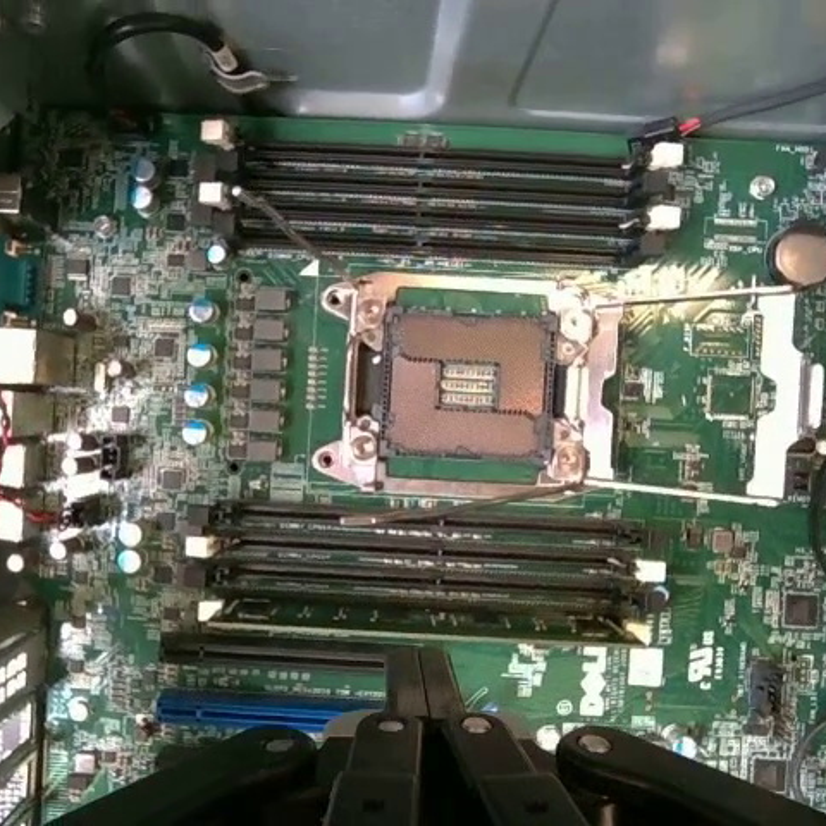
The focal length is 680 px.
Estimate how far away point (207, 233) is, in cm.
23.8
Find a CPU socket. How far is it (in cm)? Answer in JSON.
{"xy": [475, 379], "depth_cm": 23.7}
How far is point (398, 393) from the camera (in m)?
0.24
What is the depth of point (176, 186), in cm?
23.9
